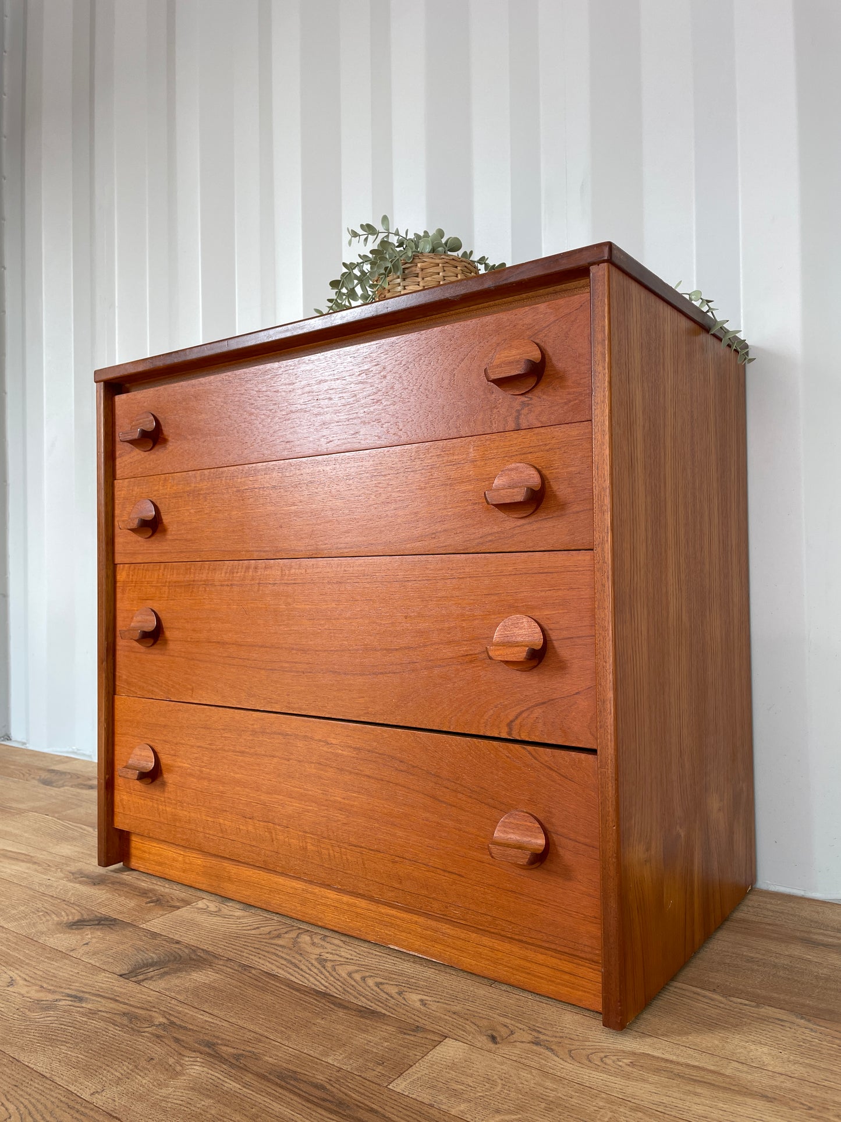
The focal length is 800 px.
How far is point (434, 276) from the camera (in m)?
1.137
